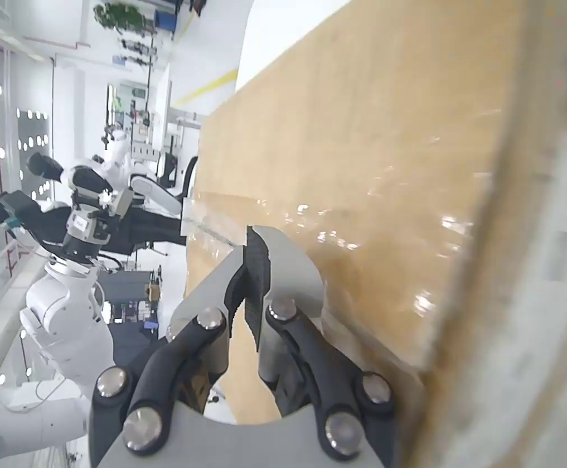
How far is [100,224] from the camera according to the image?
39.6 centimetres

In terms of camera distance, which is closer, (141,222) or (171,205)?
(141,222)

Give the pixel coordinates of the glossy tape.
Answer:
(395, 225)

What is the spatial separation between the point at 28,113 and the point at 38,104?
351 millimetres

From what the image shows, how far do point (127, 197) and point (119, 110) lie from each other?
7738 millimetres

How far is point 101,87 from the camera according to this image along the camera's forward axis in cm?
627.9

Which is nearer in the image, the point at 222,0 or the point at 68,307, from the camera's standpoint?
the point at 68,307

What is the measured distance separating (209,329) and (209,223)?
0.668 ft

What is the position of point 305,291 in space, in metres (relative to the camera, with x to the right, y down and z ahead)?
(0.007, 0.020, 0.093)

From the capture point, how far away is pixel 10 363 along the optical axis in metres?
5.069

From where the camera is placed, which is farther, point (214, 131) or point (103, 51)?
point (103, 51)

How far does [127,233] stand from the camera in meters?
1.576

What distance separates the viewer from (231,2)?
8.617 feet

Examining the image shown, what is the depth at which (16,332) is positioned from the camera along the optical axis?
5303 mm

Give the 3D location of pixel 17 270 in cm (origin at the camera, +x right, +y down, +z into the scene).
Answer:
(-694.1, 93.7, 595.5)

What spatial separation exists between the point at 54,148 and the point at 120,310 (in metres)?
4.969

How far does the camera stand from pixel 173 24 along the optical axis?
5.537m

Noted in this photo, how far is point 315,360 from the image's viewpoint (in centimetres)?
7.0
